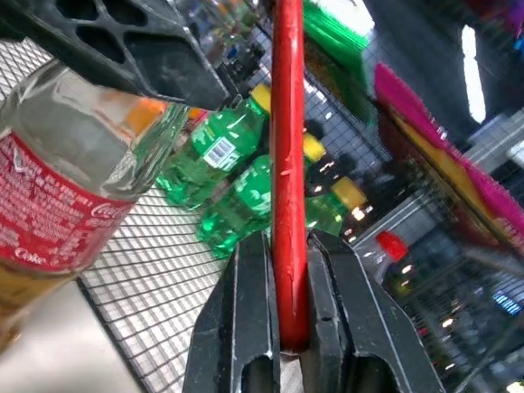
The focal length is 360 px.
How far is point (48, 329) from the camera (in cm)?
19.2
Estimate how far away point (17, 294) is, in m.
0.129
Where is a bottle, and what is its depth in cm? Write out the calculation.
Pixel: (221, 143)
Edges: (200, 126), (238, 164)
Size in the image = sqrt((238 - 200)**2 + (164 - 126)**2) = 54 px
Physical size ~ 5.6 cm
Depth = focal length * physical size / size in the image = 360 * 5.6 / 54 = 37.3 cm
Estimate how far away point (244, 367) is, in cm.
5.8
